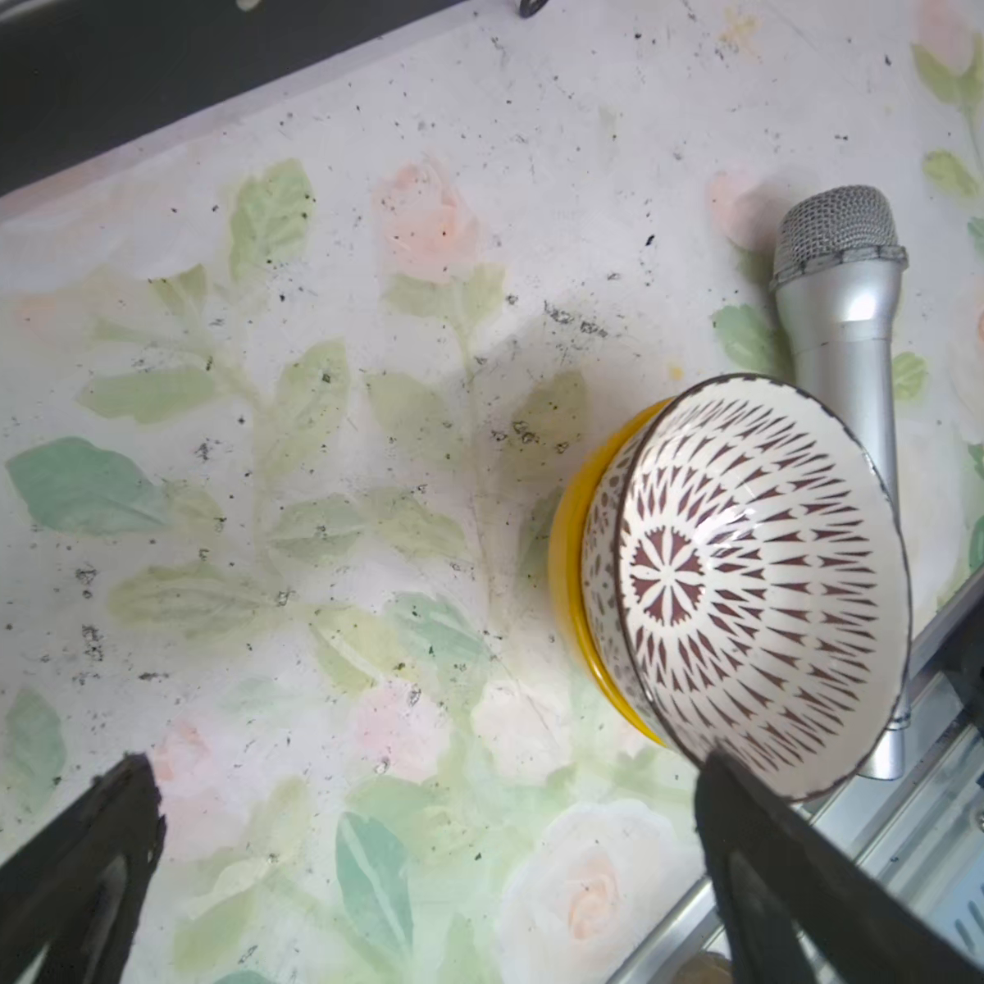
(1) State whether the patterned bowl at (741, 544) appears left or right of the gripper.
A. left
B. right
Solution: B
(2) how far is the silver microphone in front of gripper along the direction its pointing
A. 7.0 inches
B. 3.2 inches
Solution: A
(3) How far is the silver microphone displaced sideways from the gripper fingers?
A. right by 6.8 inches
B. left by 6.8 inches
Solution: A
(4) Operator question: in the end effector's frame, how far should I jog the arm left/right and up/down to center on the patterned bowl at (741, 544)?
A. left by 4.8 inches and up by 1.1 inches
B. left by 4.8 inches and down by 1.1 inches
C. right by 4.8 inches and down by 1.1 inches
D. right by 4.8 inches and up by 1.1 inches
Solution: C
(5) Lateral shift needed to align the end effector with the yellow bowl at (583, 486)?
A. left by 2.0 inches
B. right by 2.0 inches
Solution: B
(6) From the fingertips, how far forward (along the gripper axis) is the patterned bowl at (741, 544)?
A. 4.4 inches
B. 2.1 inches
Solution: A
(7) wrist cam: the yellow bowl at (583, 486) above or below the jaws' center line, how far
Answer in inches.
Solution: Up by 0.2 inches.
